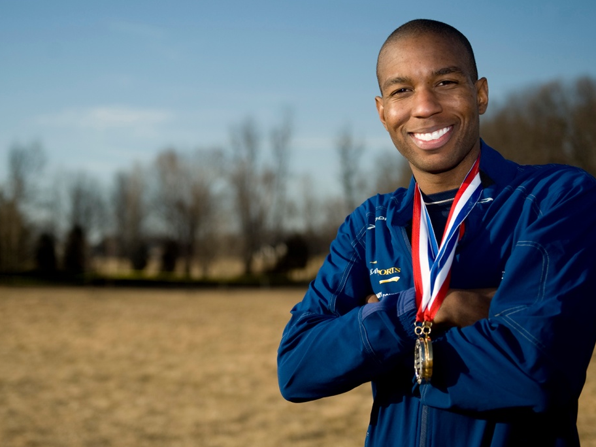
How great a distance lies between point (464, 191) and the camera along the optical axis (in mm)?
2155

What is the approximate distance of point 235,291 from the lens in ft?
122

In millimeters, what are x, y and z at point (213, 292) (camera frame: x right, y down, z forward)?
(-4779, 3895, 36100)

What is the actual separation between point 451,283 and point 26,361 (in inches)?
570

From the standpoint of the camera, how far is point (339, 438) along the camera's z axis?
345 inches

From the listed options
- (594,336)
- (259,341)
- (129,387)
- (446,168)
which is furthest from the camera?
(259,341)

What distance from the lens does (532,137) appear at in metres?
48.9

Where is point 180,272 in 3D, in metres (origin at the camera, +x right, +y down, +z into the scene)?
(-9.67, 3.99, 52.39)

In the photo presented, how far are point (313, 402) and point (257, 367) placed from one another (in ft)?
11.2

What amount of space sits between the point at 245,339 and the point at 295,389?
51.1 feet

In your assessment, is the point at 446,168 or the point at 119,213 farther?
the point at 119,213

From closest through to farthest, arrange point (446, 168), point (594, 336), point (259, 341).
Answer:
point (594, 336), point (446, 168), point (259, 341)

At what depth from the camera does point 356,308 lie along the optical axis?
6.97ft

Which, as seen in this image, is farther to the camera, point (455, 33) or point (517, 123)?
point (517, 123)

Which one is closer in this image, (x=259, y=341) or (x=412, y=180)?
(x=412, y=180)

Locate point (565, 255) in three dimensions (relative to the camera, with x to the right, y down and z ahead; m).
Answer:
(0.80, 0.10, 1.92)

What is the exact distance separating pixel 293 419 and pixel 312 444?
1217 mm

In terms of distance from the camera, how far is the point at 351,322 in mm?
2064

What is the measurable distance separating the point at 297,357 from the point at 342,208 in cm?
6051

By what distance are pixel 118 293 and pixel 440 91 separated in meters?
32.6

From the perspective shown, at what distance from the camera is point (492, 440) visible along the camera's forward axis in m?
1.90

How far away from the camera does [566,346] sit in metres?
1.82

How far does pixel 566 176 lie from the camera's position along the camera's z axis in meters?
2.09
